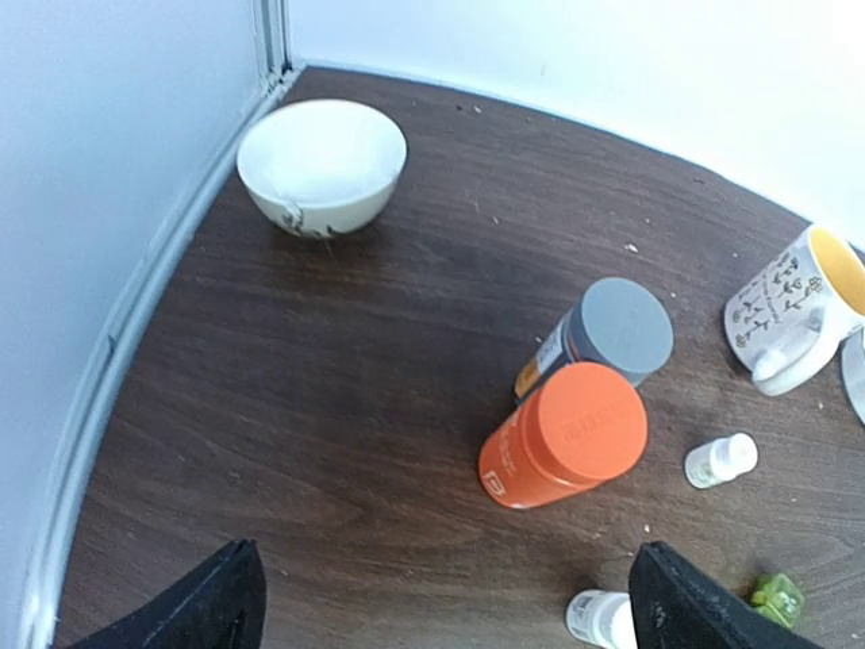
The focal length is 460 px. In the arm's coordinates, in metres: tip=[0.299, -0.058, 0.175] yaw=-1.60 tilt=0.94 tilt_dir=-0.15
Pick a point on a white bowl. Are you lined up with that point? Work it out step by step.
White bowl: pixel (322, 165)
Spot straight below the gripper: (402, 570)
Error right in the image ≈ -0.079 m
Error up in the image ≈ 0.282 m
Image right, in the arm's axes = (cos(yaw), sin(yaw)) = (cos(-1.60), sin(-1.60)) = (-0.029, -1.000)
Image up, in the arm's axes = (-sin(yaw), cos(yaw)) = (1.000, -0.029)
Move = error right × image right + error up × image up = -0.079 × (-0.029, -1.000) + 0.282 × (1.000, -0.029) = (0.284, 0.071) m
New position = tip + move = (0.299, -0.058) + (0.284, 0.071) = (0.583, 0.013) m
Length of the move = √(0.284² + 0.071²) = 0.293 m
Lined up (within 0.02 m)? 0.293 ≥ 0.02, so no
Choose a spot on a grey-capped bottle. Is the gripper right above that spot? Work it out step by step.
Grey-capped bottle: pixel (608, 338)
Spot straight below the gripper: (402, 570)
Error right in the image ≈ 0.083 m
Error up in the image ≈ 0.097 m
Image right, in the arm's axes = (cos(yaw), sin(yaw)) = (cos(-1.60), sin(-1.60)) = (-0.029, -1.000)
Image up, in the arm's axes = (-sin(yaw), cos(yaw)) = (1.000, -0.029)
Move = error right × image right + error up × image up = 0.083 × (-0.029, -1.000) + 0.097 × (1.000, -0.029) = (0.095, -0.086) m
New position = tip + move = (0.299, -0.058) + (0.095, -0.086) = (0.394, -0.144) m
Length of the move = √(0.095² + (-0.086)²) = 0.128 m
Lined up (within 0.02 m)? 0.128 ≥ 0.02, so no
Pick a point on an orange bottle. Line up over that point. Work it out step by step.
Orange bottle: pixel (565, 436)
Spot straight below the gripper: (402, 570)
Error right in the image ≈ 0.057 m
Error up in the image ≈ 0.052 m
Image right, in the arm's axes = (cos(yaw), sin(yaw)) = (cos(-1.60), sin(-1.60)) = (-0.029, -1.000)
Image up, in the arm's axes = (-sin(yaw), cos(yaw)) = (1.000, -0.029)
Move = error right × image right + error up × image up = 0.057 × (-0.029, -1.000) + 0.052 × (1.000, -0.029) = (0.050, -0.059) m
New position = tip + move = (0.299, -0.058) + (0.050, -0.059) = (0.349, -0.117) m
Length of the move = √(0.050² + (-0.059)²) = 0.077 m
Lined up before the move (within 0.02 m)? 0.077 ≥ 0.02, so no
